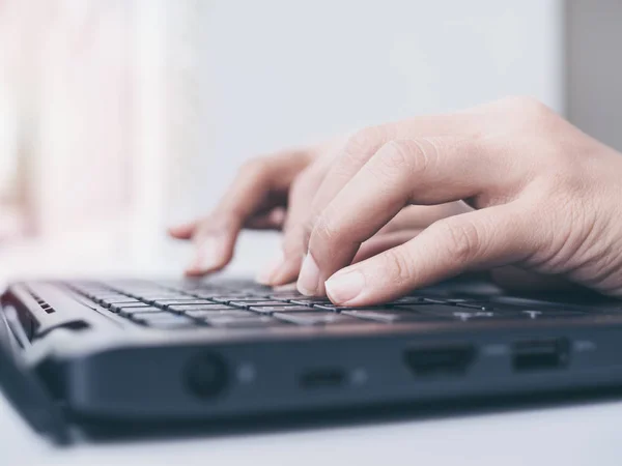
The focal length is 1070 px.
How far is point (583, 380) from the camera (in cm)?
22.6
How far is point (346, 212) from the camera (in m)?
0.284
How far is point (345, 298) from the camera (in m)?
0.264
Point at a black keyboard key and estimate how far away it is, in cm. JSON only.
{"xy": [392, 316], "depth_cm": 23.7}
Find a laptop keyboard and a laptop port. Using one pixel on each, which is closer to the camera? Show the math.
Laptop keyboard: pixel (297, 306), depth ≈ 26.5 cm
Laptop port: pixel (440, 359), depth ≈ 21.5 cm
Comparison: 21.5 < 26.5
Answer: laptop port
